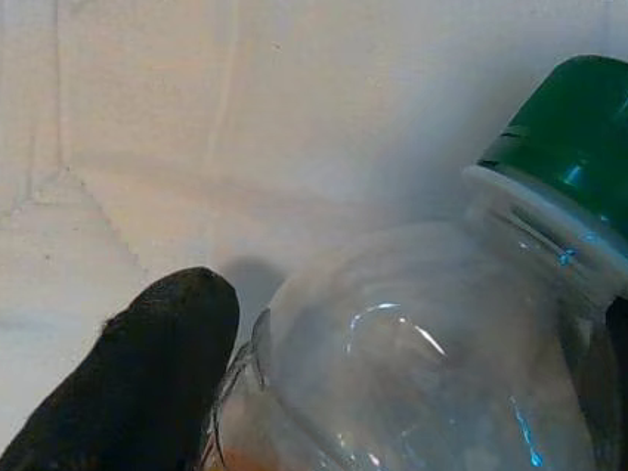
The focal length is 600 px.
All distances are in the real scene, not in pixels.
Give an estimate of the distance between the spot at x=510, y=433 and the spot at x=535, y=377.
0.8 centimeters

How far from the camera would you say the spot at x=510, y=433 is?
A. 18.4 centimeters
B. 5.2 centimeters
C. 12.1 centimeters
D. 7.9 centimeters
D. 7.9 centimeters

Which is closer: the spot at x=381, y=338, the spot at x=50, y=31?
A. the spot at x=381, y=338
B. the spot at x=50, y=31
A. the spot at x=381, y=338

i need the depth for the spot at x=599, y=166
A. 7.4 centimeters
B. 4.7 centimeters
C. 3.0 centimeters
A. 7.4 centimeters

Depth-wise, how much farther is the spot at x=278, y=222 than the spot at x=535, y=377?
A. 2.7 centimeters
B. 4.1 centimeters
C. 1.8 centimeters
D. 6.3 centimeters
B. 4.1 centimeters

